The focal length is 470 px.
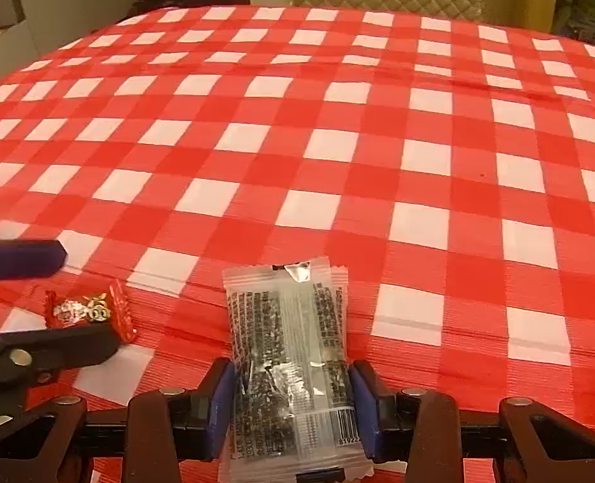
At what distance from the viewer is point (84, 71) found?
373mm

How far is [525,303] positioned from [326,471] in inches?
4.52

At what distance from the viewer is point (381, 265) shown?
202 mm

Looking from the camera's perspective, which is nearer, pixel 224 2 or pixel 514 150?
pixel 514 150

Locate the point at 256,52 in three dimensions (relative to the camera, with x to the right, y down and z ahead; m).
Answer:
(-0.033, -0.154, 0.367)

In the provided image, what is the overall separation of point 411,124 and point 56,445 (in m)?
0.26

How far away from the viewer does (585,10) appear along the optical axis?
89.3 centimetres

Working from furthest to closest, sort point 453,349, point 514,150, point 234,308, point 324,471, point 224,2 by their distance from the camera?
point 224,2 → point 514,150 → point 453,349 → point 234,308 → point 324,471

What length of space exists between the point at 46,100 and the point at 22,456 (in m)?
0.36

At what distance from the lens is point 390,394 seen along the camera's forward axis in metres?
0.10

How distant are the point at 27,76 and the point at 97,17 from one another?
2213 millimetres

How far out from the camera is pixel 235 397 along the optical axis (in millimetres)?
128

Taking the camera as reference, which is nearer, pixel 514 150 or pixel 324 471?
pixel 324 471

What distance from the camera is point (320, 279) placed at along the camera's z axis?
155mm

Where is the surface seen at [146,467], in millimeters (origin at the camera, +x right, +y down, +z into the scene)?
(-23, 35, 65)

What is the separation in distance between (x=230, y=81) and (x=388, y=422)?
0.939 feet

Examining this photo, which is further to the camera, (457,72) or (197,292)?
(457,72)

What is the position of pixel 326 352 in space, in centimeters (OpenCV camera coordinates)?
(0.8, 3.2, 13.5)

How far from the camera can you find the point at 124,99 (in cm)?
32.6

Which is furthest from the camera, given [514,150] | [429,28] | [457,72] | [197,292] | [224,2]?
[224,2]

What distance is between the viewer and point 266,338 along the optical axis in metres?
0.14

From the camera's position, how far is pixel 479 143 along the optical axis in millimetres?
259

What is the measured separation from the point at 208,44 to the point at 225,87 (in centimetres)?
9.9
